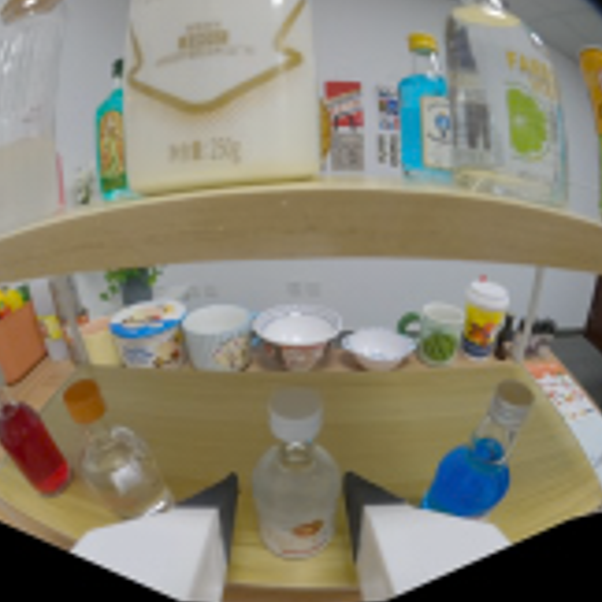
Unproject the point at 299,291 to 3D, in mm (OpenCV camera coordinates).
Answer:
(-11, -58, 2010)

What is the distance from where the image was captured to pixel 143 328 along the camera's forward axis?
48.9 centimetres

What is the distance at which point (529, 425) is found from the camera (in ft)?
0.662

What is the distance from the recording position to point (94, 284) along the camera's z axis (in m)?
1.327

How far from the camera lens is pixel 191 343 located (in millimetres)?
517

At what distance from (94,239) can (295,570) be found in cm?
16.7

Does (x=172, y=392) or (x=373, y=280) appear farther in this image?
(x=373, y=280)

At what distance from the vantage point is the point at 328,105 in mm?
1585

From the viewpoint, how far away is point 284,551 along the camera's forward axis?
0.402 feet

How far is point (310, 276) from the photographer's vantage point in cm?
197.2

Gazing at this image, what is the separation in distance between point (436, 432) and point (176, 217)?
0.757 feet

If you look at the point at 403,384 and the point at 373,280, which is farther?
the point at 373,280

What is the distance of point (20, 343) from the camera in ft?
1.621

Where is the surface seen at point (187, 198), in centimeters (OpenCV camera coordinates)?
(-1.7, -1.6, 4.6)

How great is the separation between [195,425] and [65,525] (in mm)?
131

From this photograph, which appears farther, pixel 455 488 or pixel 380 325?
pixel 380 325

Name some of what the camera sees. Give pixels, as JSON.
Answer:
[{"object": "clear bottle", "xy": [295, 484]}]

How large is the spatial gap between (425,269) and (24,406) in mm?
2051
